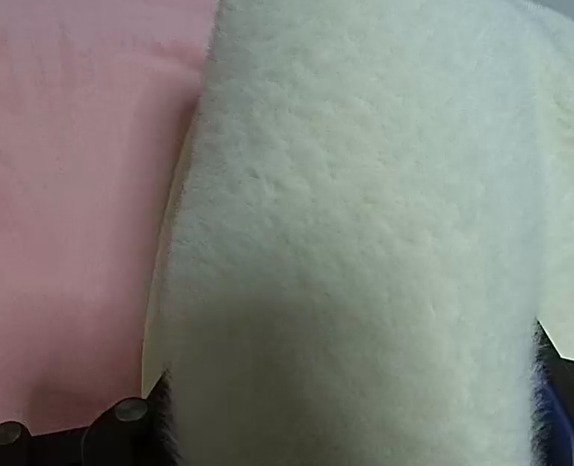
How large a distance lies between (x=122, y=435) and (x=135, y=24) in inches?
15.41

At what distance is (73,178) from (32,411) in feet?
0.54

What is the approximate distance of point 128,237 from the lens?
0.964 ft

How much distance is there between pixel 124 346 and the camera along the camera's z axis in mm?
258

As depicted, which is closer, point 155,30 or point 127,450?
point 127,450

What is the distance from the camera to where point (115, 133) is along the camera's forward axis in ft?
1.08

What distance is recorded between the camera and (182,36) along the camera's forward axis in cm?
37.4

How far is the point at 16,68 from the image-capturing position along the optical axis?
13.40 inches

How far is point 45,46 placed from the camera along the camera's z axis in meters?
0.35

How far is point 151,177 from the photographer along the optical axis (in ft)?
1.03

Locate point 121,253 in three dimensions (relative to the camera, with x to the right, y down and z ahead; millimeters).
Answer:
(-109, 15, 289)

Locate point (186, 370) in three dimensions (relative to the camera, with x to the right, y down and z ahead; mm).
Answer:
(-20, 27, 87)

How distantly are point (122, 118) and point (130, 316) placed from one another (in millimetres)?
155

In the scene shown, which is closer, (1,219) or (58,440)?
(58,440)

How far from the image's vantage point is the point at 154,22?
380 millimetres

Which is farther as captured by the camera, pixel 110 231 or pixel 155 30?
pixel 155 30

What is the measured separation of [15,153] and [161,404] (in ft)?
1.00

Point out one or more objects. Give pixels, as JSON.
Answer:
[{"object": "white fleece garment", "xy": [371, 141]}]
